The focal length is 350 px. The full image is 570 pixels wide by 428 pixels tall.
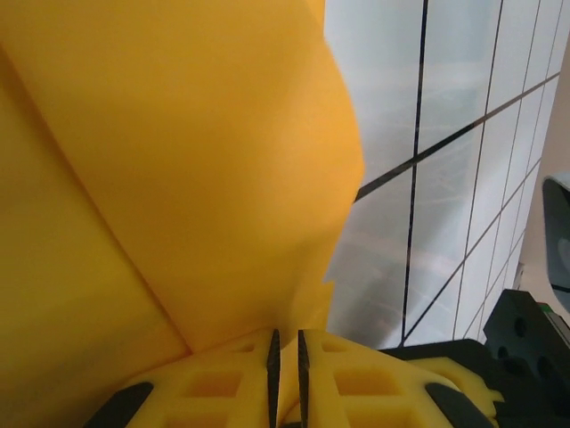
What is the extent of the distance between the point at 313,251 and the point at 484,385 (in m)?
0.065

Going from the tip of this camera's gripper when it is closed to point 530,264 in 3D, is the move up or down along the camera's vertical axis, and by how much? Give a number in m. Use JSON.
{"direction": "down", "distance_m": 0.045}

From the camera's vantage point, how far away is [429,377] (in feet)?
0.213

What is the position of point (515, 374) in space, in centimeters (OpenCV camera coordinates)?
(7.2, 4.9, 10.8)

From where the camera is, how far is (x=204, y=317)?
7.6 centimetres

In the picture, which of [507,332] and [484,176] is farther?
[484,176]

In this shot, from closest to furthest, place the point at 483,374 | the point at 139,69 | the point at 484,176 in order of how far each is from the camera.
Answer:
the point at 139,69 < the point at 483,374 < the point at 484,176

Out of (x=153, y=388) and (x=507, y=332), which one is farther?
(x=507, y=332)

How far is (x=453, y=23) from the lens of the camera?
145 mm

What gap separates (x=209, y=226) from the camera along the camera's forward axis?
0.071 m

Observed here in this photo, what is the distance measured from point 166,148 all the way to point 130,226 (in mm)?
15

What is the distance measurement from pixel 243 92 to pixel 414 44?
8.5cm

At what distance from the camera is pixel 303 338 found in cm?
8.5

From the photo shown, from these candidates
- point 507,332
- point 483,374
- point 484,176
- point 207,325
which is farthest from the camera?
point 484,176

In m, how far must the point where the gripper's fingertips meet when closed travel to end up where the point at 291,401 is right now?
0.029

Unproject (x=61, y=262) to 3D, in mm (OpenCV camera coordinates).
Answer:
(-34, 7, 54)

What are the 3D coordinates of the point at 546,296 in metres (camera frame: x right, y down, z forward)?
(0.437, 0.133, 0.579)

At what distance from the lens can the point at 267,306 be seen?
0.295 ft

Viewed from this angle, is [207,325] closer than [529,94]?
Yes

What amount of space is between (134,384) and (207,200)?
0.036m

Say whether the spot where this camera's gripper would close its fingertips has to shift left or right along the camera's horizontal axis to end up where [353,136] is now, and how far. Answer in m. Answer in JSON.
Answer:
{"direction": "right", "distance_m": 0.019}

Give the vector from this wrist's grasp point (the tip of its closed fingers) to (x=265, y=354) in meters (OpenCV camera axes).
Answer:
(-0.005, -0.005, -0.019)

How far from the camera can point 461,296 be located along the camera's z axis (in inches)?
10.72

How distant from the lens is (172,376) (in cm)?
6.6

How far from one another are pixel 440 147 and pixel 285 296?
0.380ft

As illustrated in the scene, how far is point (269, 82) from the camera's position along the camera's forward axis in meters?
0.075
